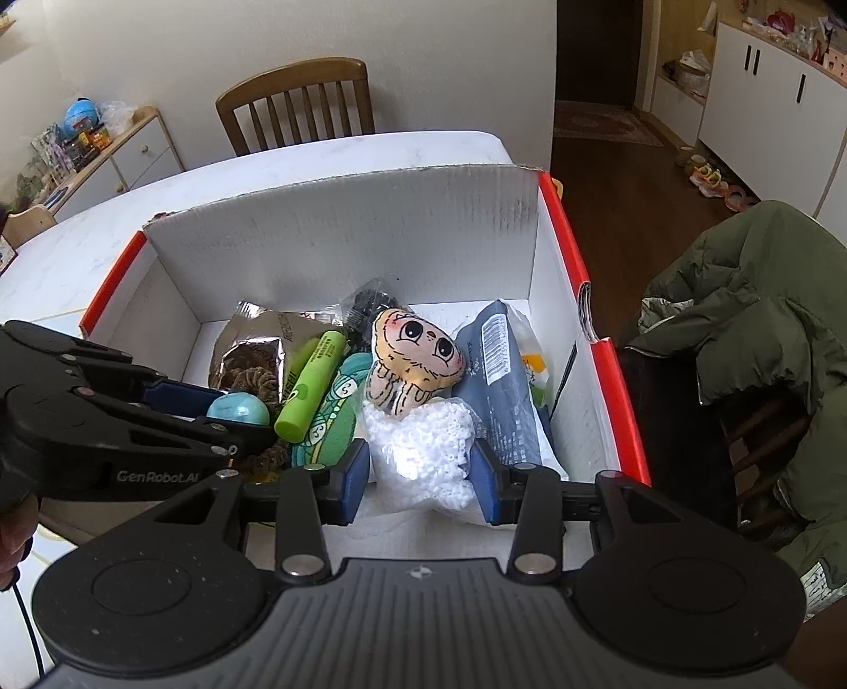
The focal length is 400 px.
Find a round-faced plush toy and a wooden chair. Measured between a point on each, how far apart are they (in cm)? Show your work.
Round-faced plush toy: pixel (419, 361), depth ~ 19.4 cm
Wooden chair: pixel (302, 101), depth ~ 94.1 cm
Gap in the image plane ~ 80.5 cm
Depth gap = 94.1 - 19.4 = 74.7 cm
Total distance = sqrt(gap in the image plane**2 + depth gap**2) = sqrt(80.5**2 + 74.7**2) = 109.8 cm
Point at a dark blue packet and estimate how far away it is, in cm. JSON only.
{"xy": [503, 371], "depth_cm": 17.7}
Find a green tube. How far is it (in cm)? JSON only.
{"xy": [313, 382], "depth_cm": 21.0}
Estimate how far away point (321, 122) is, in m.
0.998
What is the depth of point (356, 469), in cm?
11.0
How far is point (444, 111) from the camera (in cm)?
104.9
